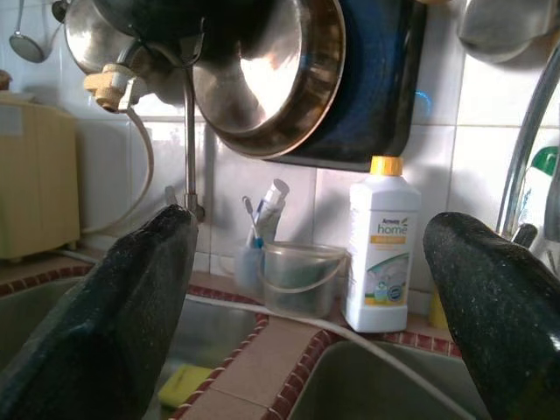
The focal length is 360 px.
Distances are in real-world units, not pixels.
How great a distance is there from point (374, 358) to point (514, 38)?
1.379 ft

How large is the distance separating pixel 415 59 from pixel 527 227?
0.819 feet

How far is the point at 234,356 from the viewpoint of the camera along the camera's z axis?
0.40 meters

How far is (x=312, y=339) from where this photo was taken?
43.8cm

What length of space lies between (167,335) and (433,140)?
49.3cm

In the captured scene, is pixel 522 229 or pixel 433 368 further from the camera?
pixel 433 368

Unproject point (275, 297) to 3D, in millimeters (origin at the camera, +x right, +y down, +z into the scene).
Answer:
(-9, 123, 474)

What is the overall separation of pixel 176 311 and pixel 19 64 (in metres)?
0.96

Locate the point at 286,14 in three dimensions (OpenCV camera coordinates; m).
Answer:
(0.006, -0.243, 0.442)

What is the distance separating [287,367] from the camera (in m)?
0.38

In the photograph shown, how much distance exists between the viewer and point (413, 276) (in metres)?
0.52

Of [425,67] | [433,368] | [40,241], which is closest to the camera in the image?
[433,368]

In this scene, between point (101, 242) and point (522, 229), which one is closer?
point (522, 229)

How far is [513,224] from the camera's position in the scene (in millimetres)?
435

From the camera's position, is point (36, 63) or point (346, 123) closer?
point (346, 123)

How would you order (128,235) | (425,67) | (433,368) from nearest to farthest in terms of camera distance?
(128,235) → (433,368) → (425,67)

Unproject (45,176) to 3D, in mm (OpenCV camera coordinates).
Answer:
(-446, -56, 654)

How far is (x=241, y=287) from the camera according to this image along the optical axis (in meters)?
0.56

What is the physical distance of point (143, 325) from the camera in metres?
0.06

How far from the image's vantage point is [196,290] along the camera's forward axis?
572 millimetres

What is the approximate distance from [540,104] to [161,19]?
45.7 centimetres

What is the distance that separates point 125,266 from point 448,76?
51.8 centimetres

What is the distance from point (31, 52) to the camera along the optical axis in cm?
74.9
